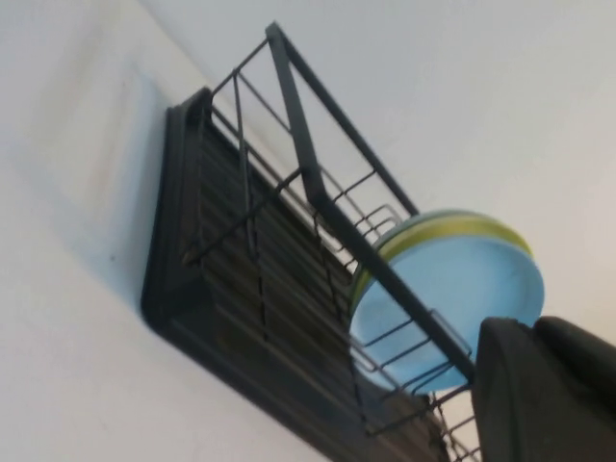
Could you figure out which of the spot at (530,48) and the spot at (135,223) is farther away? the spot at (530,48)
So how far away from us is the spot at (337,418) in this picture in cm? 43.5 cm
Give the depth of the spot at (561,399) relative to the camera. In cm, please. 8.0 cm
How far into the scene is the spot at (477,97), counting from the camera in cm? 74.2 cm
